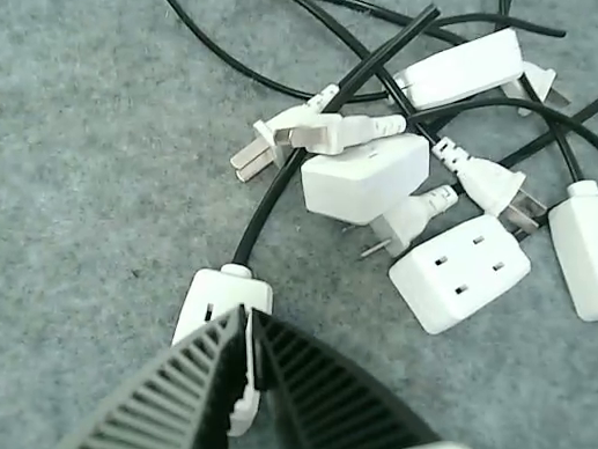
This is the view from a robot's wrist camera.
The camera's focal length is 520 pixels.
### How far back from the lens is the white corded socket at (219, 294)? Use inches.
It's 5.8 in away.

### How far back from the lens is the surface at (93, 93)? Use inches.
It's 6.7 in away.

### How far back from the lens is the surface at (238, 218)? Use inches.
It's 6.7 in away.

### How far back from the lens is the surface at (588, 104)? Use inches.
It's 8.6 in away.

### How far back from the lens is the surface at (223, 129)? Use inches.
It's 7.0 in away.

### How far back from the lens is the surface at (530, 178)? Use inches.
It's 8.0 in away.

